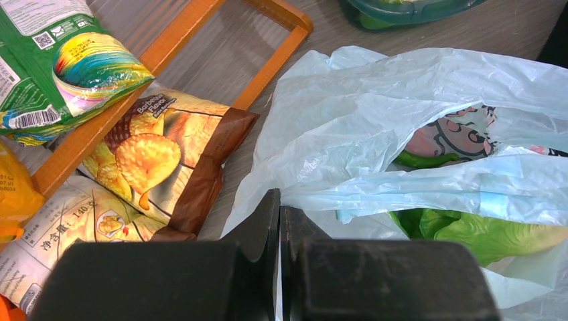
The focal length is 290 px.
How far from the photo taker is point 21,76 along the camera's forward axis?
0.221m

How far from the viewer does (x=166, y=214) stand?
326 mm

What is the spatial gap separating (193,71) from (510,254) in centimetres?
44.7

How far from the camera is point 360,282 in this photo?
0.031 meters

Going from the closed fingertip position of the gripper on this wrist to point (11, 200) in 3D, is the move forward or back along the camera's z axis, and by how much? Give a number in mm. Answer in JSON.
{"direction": "forward", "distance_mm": 53}

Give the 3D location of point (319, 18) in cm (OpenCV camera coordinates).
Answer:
(5.4, -22.0, 44.3)

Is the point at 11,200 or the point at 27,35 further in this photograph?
the point at 27,35

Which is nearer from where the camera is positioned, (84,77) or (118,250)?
(118,250)

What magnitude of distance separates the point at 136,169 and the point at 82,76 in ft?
0.368

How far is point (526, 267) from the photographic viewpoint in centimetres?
29.3

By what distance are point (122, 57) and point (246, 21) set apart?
0.246m

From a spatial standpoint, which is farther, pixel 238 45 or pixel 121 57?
pixel 238 45

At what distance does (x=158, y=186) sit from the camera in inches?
12.38

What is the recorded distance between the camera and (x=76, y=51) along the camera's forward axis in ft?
0.751

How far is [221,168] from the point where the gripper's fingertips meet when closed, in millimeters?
204

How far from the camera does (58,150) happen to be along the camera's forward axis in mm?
236

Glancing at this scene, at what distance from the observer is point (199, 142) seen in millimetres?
311

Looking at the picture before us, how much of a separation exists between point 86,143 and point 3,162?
52mm

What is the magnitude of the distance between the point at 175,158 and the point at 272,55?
21.4cm

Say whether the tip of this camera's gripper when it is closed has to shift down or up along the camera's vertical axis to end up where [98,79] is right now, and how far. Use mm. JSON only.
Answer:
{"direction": "up", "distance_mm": 83}

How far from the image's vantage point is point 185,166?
0.313 metres

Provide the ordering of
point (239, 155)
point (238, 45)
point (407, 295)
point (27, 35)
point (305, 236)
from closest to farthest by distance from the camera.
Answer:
point (407, 295) → point (305, 236) → point (27, 35) → point (239, 155) → point (238, 45)

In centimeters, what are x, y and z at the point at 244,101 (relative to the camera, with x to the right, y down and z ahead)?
(-5.3, -8.0, 38.8)

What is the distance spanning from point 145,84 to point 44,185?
0.374ft

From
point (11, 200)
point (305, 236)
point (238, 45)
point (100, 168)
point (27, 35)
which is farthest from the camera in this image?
point (238, 45)

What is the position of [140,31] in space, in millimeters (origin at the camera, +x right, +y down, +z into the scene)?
(-197, -179, 394)

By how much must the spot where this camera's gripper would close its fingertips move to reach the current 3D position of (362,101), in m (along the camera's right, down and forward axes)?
(0.047, -0.051, 0.011)
